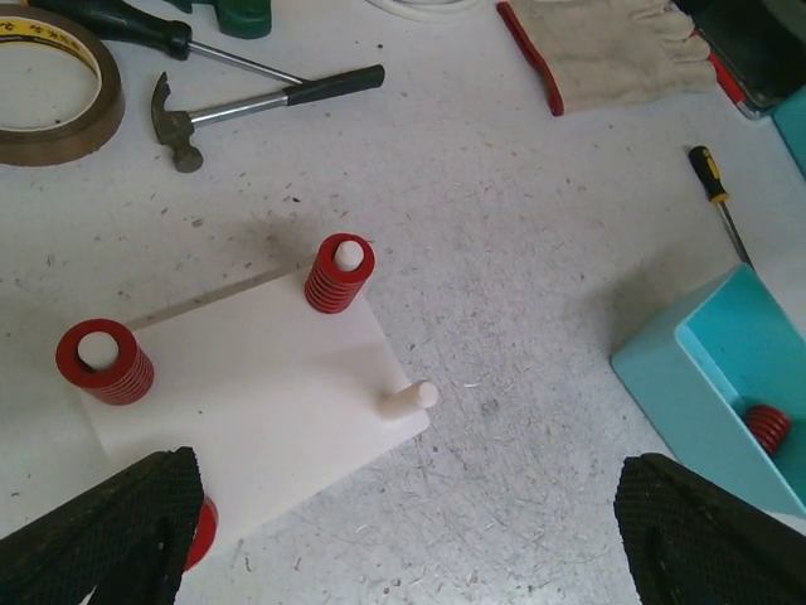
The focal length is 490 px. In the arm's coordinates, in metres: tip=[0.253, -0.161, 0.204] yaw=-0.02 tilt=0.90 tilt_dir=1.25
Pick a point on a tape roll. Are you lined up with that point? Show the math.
Tape roll: pixel (63, 144)
Going straight down, the gripper lands at: (295, 503)
Error right in the picture ~ -0.147 m
Error up in the picture ~ 0.186 m
Picture right, in the arm's axes = (cos(yaw), sin(yaw)) = (cos(-0.02), sin(-0.02)) = (1.000, -0.020)
Picture up, in the arm's axes = (-sin(yaw), cos(yaw)) = (0.020, 1.000)
Move = error right * picture right + error up * picture up = -0.147 * (1.000, -0.020) + 0.186 * (0.020, 1.000) = (-0.143, 0.189) m
Target = tip + move = (0.253, -0.161) + (-0.143, 0.189) = (0.110, 0.028) m
Distance to move = sqrt((-0.143)**2 + 0.189**2) = 0.237 m
Lined up (within 0.02 m)? 0.237 >= 0.02, so no
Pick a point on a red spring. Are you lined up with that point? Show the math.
Red spring: pixel (119, 385)
Going straight down, the gripper lands at: (295, 503)
Error right in the picture ~ -0.084 m
Error up in the picture ~ 0.045 m
Picture right, in the arm's axes = (cos(yaw), sin(yaw)) = (cos(-0.02), sin(-0.02)) = (1.000, -0.020)
Picture up, in the arm's axes = (-sin(yaw), cos(yaw)) = (0.020, 1.000)
Move = error right * picture right + error up * picture up = -0.084 * (1.000, -0.020) + 0.045 * (0.020, 1.000) = (-0.083, 0.047) m
Target = tip + move = (0.253, -0.161) + (-0.083, 0.047) = (0.170, -0.114) m
Distance to move = sqrt((-0.083)**2 + 0.047**2) = 0.095 m
Lined up (within 0.02 m)? 0.095 >= 0.02, so no
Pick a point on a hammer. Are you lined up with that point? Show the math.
Hammer: pixel (174, 126)
Going straight down, the gripper lands at: (295, 503)
Error right in the picture ~ -0.094 m
Error up in the picture ~ 0.215 m
Picture right, in the arm's axes = (cos(yaw), sin(yaw)) = (cos(-0.02), sin(-0.02)) = (1.000, -0.020)
Picture up, in the arm's axes = (-sin(yaw), cos(yaw)) = (0.020, 1.000)
Move = error right * picture right + error up * picture up = -0.094 * (1.000, -0.020) + 0.215 * (0.020, 1.000) = (-0.090, 0.217) m
Target = tip + move = (0.253, -0.161) + (-0.090, 0.217) = (0.163, 0.056) m
Distance to move = sqrt((-0.090)**2 + 0.217**2) = 0.235 m
Lined up (within 0.02 m)? 0.235 >= 0.02, so no
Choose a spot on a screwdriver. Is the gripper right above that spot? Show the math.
Screwdriver: pixel (113, 19)
Going straight down, the gripper lands at: (295, 503)
Error right in the picture ~ -0.141 m
Error up in the picture ~ 0.281 m
Picture right, in the arm's axes = (cos(yaw), sin(yaw)) = (cos(-0.02), sin(-0.02)) = (1.000, -0.020)
Picture up, in the arm's axes = (-sin(yaw), cos(yaw)) = (0.020, 1.000)
Move = error right * picture right + error up * picture up = -0.141 * (1.000, -0.020) + 0.281 * (0.020, 1.000) = (-0.135, 0.284) m
Target = tip + move = (0.253, -0.161) + (-0.135, 0.284) = (0.118, 0.123) m
Distance to move = sqrt((-0.135)**2 + 0.284**2) = 0.314 m
Lined up (within 0.02 m)? 0.314 >= 0.02, so no
